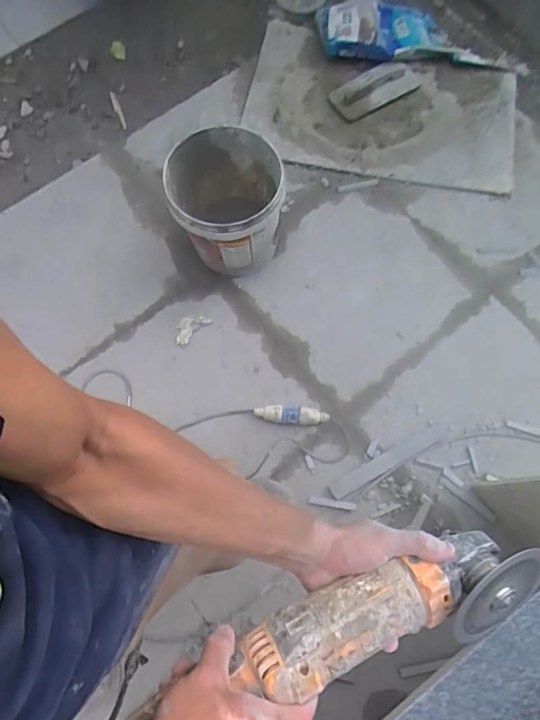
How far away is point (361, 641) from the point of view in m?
0.373

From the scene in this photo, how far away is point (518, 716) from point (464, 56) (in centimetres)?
154.0

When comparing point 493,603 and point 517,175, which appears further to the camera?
point 517,175

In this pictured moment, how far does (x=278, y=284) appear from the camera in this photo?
1.275 metres

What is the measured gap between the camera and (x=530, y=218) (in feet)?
4.219

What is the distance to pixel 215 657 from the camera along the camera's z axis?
1.170ft

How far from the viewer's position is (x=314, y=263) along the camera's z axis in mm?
1277

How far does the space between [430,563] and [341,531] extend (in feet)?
0.258

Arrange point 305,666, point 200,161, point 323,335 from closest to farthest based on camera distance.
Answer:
1. point 305,666
2. point 200,161
3. point 323,335

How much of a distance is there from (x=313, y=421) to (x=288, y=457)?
11.5 cm

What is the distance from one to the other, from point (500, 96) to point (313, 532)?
1464mm

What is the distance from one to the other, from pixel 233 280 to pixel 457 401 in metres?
0.688

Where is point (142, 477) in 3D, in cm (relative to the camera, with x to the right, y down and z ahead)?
(-9.5, 8.8, 34.3)

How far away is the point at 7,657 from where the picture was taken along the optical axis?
10.58 inches

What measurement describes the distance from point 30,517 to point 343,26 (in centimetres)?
145.6

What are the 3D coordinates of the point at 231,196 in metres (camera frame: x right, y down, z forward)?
(-0.106, -0.446, 1.252)

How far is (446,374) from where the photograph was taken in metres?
1.226

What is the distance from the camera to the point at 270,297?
4.191 ft

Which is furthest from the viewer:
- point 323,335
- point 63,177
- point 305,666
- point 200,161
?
point 63,177

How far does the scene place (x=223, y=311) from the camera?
1.285 metres

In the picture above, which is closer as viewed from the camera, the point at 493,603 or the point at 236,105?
the point at 493,603

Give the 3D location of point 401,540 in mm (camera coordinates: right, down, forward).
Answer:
(114, 157, 398)

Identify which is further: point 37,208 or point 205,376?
point 37,208
